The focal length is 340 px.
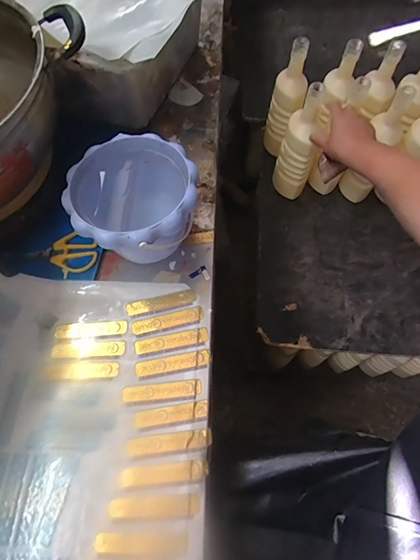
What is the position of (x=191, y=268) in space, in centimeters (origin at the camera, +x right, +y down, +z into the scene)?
(-2.6, -1.6, 47.7)

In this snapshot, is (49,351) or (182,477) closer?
(182,477)

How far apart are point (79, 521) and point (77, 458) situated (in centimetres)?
6.0

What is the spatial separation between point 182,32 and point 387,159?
1.308ft

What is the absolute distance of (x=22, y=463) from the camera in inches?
15.37

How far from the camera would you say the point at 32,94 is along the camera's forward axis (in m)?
0.356

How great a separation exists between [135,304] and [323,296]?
1.415ft

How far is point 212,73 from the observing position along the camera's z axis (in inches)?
24.95

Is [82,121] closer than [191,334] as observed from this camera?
No

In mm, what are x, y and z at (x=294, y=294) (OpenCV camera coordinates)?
(181, 31, 724)

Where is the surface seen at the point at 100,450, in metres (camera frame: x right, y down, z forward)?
(-0.124, 0.193, 0.386)

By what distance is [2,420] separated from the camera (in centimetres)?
41.1

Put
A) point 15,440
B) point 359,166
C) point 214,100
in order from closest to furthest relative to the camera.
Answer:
point 15,440, point 359,166, point 214,100

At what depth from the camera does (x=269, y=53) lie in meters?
1.118

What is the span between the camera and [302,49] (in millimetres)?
667

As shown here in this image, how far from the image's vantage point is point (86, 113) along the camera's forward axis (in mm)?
586

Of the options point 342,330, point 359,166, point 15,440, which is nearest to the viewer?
point 15,440

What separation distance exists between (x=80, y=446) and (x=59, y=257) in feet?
0.807

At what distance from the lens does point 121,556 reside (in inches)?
13.73

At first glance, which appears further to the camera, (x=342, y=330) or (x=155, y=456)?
(x=342, y=330)

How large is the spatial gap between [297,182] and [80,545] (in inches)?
28.68

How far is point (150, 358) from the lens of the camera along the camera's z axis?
1.400ft

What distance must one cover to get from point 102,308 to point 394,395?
36.60 inches
